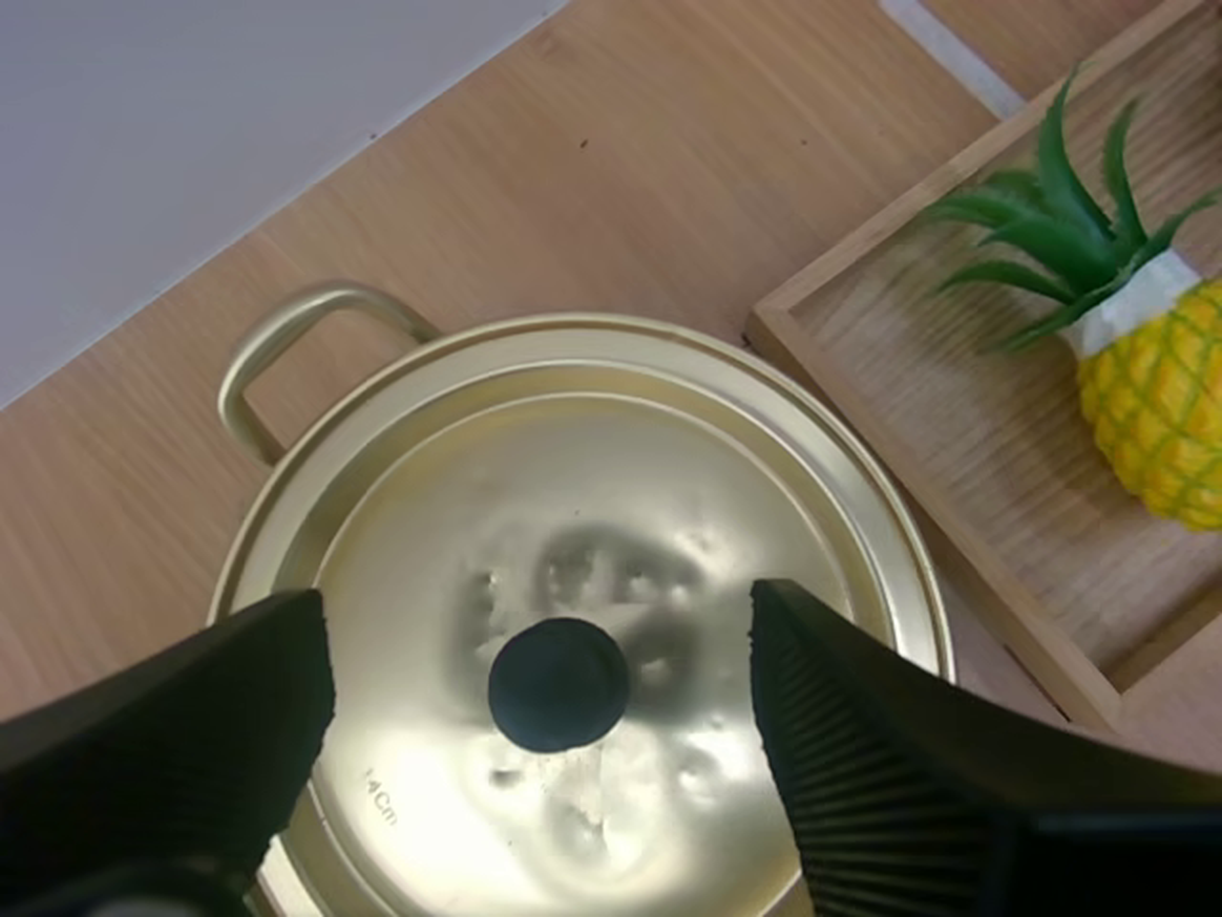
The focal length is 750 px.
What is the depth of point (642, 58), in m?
0.284
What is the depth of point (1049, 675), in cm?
22.1
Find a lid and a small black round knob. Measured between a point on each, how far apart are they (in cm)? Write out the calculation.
Lid: pixel (596, 469), depth: about 18.0 cm
Small black round knob: pixel (558, 682), depth: about 14.4 cm
Gap across the image: about 4.1 cm
Depth gap = 18.0 - 14.4 = 3.6 cm
Distance = sqrt(gap across the image^2 + depth gap^2) = sqrt(4.1^2 + 3.6^2) = 5.5 cm
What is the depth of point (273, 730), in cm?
9.9
